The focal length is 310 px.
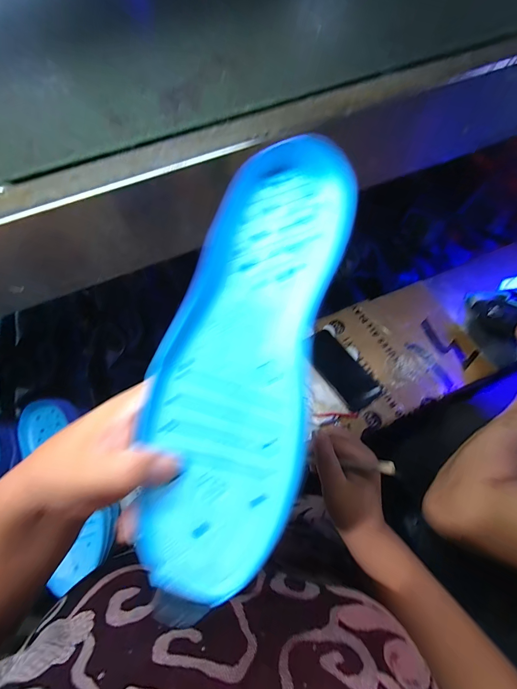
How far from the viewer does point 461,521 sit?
37.1cm

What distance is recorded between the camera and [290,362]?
0.20m

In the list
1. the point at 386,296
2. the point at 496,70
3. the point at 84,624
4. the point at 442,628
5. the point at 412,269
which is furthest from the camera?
the point at 412,269

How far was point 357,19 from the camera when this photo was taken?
33.36 inches

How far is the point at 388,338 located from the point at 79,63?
638 mm

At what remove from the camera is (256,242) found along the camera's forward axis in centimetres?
21.9

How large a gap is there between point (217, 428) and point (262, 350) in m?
0.06

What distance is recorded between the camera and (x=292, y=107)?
29.9 centimetres

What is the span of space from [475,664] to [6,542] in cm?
38.1

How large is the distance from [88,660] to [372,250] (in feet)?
2.67

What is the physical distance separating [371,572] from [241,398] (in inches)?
9.74

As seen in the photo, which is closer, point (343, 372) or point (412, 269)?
point (343, 372)

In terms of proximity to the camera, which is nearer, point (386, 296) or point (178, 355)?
point (178, 355)

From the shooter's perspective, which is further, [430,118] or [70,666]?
[430,118]

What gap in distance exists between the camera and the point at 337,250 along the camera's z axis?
0.659 feet

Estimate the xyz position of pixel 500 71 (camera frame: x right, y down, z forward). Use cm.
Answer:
(24.8, -28.0, 32.3)

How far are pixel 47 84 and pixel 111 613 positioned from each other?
531mm

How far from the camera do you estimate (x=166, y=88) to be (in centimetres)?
33.6

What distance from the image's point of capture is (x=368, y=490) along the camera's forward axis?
319mm

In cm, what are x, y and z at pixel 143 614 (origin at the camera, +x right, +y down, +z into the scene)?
(-8.0, 18.8, 21.9)

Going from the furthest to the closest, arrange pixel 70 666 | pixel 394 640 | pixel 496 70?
pixel 496 70 > pixel 394 640 > pixel 70 666

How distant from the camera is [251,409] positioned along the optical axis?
0.649ft

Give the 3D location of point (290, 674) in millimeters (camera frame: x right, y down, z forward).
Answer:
(21, 210, 201)
